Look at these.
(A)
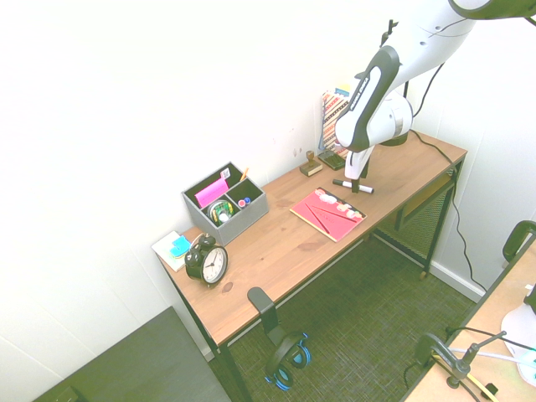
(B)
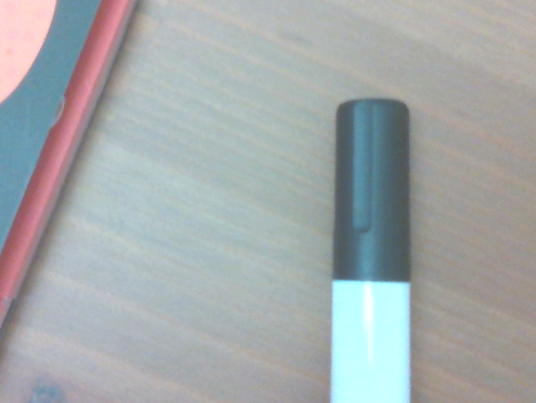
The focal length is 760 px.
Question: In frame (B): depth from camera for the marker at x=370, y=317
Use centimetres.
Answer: 14 centimeters

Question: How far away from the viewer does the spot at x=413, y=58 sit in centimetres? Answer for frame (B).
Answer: 16 centimeters

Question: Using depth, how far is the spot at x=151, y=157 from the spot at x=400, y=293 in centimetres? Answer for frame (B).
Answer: 6 centimeters

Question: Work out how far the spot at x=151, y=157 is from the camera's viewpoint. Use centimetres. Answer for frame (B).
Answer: 15 centimeters

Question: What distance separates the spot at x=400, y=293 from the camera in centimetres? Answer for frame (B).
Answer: 14 centimeters

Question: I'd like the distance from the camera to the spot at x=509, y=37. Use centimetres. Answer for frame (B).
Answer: 16 centimeters

